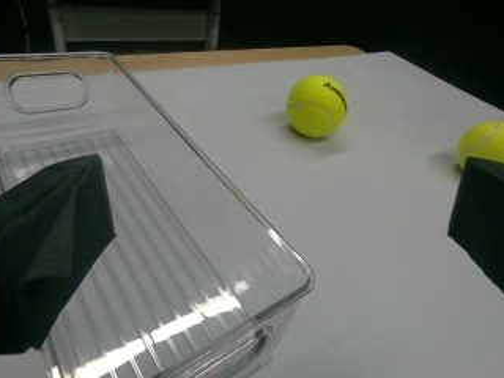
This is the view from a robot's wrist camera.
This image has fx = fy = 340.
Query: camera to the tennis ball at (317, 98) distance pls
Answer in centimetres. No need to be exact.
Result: 35 centimetres
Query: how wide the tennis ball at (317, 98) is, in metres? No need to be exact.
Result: 0.06 metres
